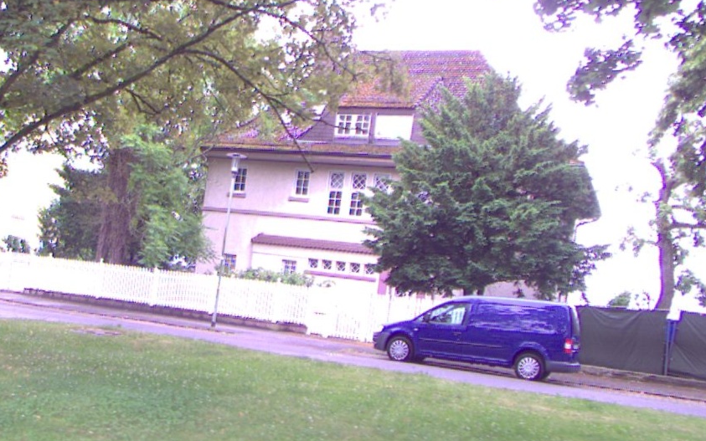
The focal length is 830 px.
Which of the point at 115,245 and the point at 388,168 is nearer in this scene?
the point at 115,245

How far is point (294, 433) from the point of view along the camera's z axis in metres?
8.10

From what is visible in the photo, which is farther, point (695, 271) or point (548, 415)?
point (695, 271)

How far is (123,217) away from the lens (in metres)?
30.6

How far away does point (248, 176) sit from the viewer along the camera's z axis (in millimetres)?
35967

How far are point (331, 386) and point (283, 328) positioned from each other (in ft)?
50.0

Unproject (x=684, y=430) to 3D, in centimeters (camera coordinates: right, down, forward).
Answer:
(415, 260, 1112)

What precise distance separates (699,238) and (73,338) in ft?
116

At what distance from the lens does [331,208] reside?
36482 millimetres

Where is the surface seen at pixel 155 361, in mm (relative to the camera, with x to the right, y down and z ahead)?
(-3011, 2065, 12233)

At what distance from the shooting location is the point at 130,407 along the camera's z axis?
27.1 feet

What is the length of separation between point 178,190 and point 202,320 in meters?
5.21

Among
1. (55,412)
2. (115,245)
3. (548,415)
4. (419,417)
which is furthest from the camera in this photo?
(115,245)

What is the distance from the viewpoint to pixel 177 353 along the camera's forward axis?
13524 mm

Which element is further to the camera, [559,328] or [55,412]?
[559,328]

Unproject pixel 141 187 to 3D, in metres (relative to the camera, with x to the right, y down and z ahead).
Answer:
(-7.34, -1.16, 28.30)

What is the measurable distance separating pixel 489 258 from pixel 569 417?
1408 cm

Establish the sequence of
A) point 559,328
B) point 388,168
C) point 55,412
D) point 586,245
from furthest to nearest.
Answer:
point 388,168 > point 586,245 > point 559,328 > point 55,412

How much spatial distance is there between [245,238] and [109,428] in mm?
28180

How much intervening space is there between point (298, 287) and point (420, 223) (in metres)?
5.07

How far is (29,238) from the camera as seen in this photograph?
51097mm

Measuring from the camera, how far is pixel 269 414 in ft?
29.5

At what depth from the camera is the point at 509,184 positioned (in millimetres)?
25199
